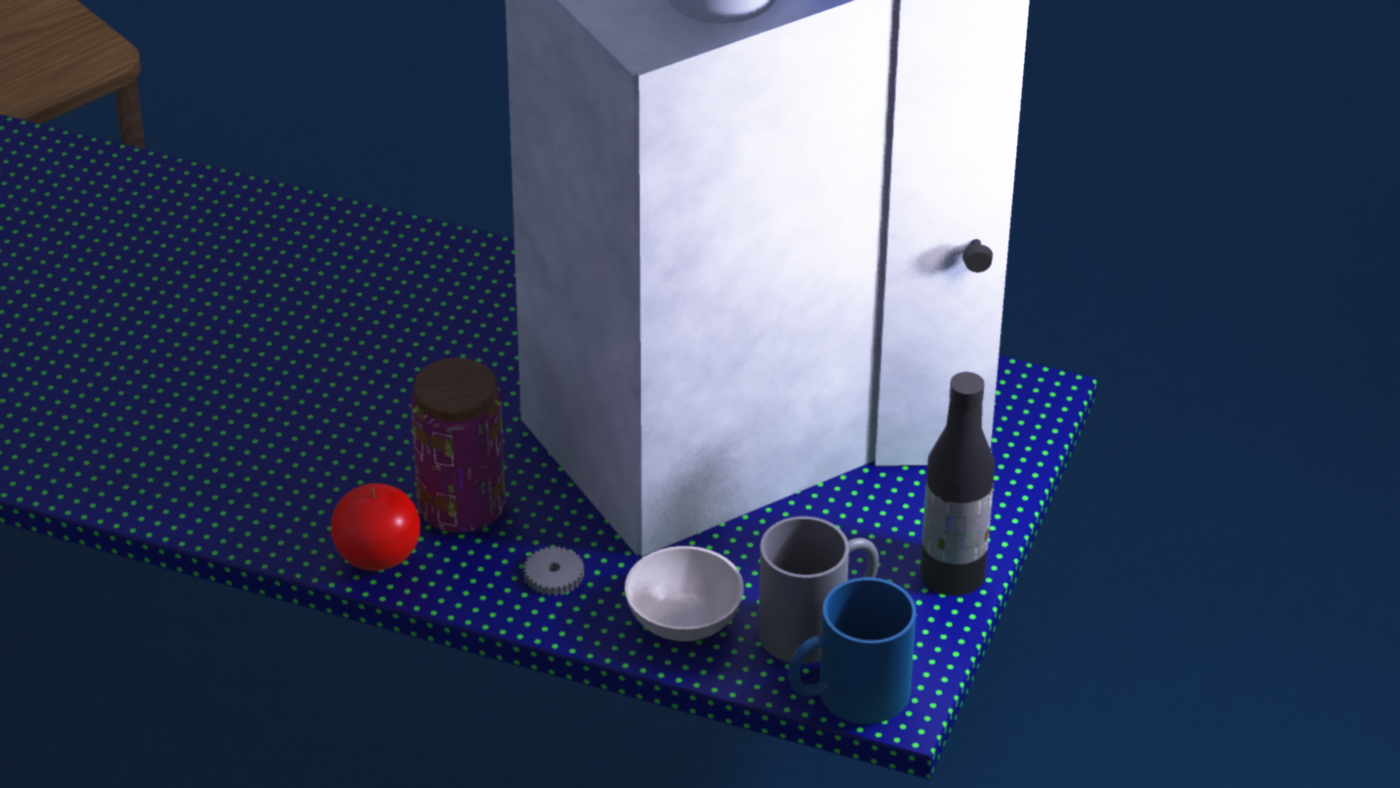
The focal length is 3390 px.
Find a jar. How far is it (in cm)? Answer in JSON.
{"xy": [458, 445], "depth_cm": 306.9}
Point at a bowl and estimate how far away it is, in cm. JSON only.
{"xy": [684, 592], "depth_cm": 308.3}
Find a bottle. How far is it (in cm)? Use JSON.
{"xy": [958, 495], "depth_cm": 300.7}
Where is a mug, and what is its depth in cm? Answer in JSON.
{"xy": [862, 651], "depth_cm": 290.9}
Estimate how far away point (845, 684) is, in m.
2.943
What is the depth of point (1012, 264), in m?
4.525
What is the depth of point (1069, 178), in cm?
466.8
